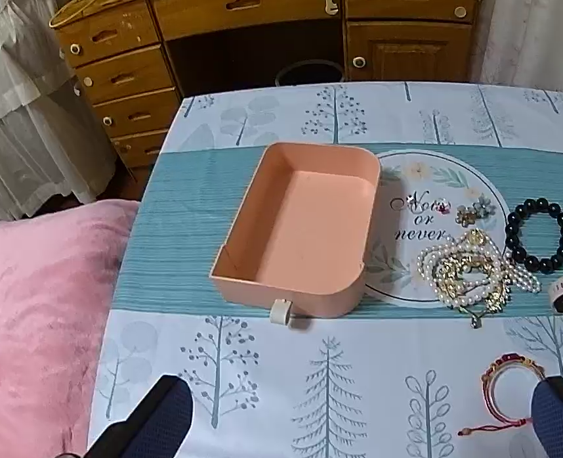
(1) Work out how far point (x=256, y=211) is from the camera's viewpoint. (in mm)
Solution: 425 mm from the camera.
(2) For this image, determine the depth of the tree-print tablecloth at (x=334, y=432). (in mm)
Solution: Estimated at 300 mm.
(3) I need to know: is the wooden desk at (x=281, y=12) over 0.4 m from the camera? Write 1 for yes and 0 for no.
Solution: 1
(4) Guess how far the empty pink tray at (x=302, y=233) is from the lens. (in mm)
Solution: 421 mm from the camera.
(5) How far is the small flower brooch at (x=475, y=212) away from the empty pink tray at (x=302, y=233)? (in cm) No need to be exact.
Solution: Roughly 19 cm.
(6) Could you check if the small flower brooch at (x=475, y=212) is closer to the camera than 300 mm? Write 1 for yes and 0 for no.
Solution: 0
